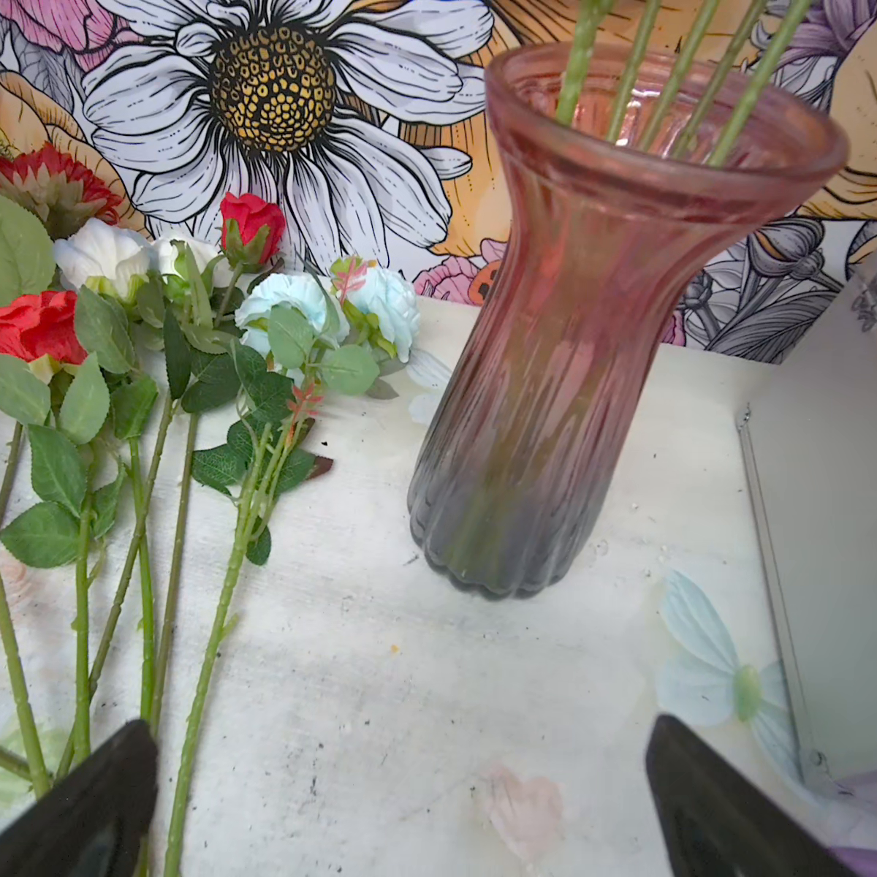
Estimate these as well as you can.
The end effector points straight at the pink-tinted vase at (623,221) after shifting 2.2 inches right and 3.2 inches up.
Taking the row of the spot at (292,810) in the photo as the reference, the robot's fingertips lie above it.
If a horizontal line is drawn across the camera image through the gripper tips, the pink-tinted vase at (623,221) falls above it.
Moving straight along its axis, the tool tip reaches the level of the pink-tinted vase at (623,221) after 2.9 inches.
